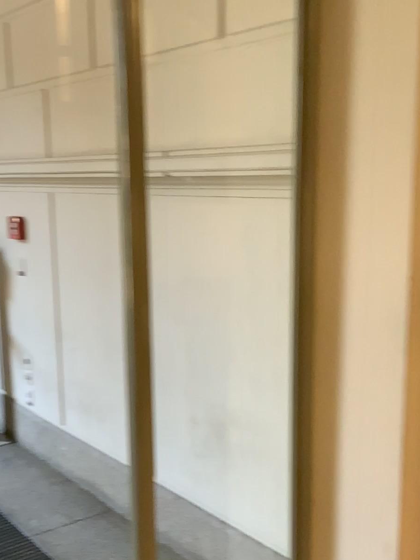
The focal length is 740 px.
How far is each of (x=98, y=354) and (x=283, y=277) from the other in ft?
4.60

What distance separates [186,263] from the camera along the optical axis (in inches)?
122

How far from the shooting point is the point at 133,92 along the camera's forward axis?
10.4 ft

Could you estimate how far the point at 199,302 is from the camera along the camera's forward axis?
3030 mm

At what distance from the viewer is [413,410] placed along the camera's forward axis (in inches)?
87.9

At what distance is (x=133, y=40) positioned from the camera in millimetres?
3195

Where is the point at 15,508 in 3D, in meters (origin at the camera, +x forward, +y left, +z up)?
(3.82, 1.03, -1.21)

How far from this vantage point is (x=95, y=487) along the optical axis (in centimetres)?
395

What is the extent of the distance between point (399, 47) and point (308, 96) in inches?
11.9

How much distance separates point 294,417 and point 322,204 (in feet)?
2.34

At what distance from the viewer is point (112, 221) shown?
3.69 m

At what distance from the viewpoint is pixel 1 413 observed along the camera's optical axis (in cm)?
474

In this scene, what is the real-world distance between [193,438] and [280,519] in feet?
1.80

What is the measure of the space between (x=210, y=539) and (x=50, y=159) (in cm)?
204

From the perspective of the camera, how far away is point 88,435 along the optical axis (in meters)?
3.89

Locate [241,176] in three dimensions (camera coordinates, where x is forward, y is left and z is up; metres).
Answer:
(2.70, -0.11, 0.37)

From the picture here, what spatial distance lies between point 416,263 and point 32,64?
2.49 meters

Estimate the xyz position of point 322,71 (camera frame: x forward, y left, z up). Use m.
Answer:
(2.31, -0.34, 0.63)
